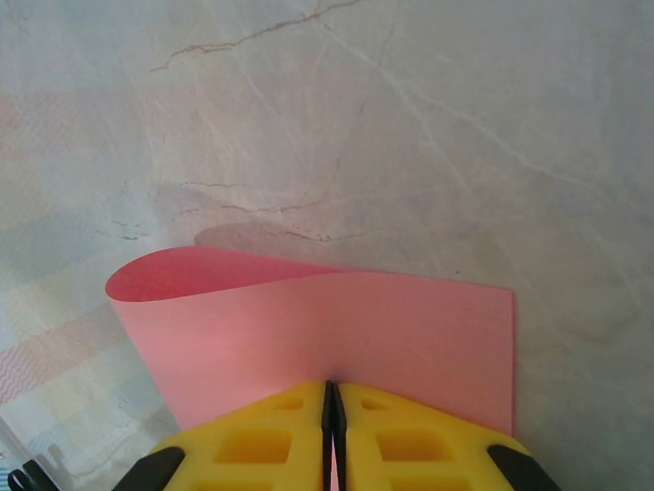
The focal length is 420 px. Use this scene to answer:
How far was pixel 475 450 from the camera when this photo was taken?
0.061 meters

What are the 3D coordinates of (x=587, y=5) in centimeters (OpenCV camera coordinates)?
(2.7, -2.5, 4.3)

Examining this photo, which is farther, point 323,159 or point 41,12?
point 41,12

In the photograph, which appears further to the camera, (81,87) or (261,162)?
(81,87)

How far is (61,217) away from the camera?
155mm

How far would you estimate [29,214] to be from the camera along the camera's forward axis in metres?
0.175

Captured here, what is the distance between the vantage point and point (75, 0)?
9.9 cm

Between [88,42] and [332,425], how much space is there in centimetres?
10.5

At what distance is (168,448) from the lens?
63mm

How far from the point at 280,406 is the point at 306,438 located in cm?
1.2

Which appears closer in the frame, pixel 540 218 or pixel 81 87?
pixel 540 218

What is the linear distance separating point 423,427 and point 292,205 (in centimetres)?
4.5

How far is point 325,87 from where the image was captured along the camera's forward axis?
2.60 inches

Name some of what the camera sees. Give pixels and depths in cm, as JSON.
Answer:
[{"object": "paper sheet", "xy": [345, 327], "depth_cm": 8.1}]

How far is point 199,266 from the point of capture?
10.2 centimetres

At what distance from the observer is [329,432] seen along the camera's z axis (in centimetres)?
7.4

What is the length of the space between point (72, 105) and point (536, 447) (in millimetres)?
138

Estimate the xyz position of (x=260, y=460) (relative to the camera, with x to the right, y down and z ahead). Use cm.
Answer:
(-1.1, 3.6, 7.1)
